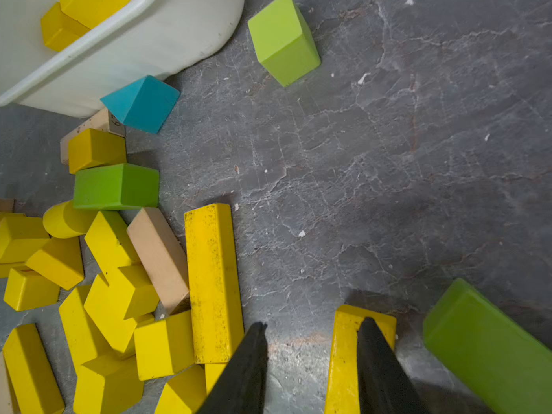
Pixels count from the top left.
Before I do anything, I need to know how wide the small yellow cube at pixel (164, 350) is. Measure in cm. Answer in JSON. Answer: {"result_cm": 3.5}
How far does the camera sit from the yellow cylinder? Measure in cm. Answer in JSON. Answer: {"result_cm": 21.9}
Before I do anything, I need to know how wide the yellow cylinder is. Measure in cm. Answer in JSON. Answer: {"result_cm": 3.7}
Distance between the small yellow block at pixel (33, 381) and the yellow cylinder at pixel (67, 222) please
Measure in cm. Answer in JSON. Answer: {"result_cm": 14.0}
